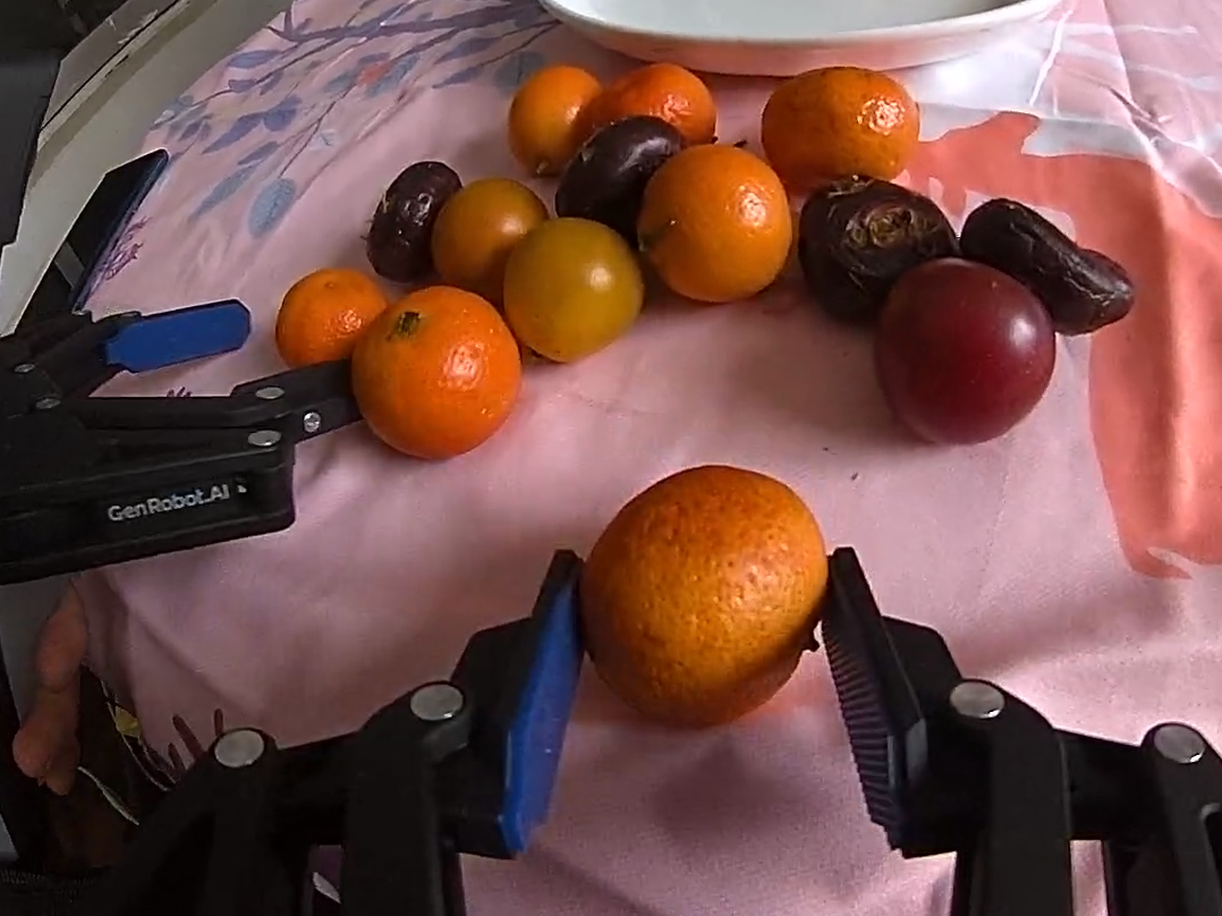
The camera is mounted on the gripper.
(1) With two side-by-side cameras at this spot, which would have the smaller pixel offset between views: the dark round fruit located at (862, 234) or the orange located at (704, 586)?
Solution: The dark round fruit
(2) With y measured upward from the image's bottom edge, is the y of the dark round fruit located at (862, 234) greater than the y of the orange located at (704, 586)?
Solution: Yes
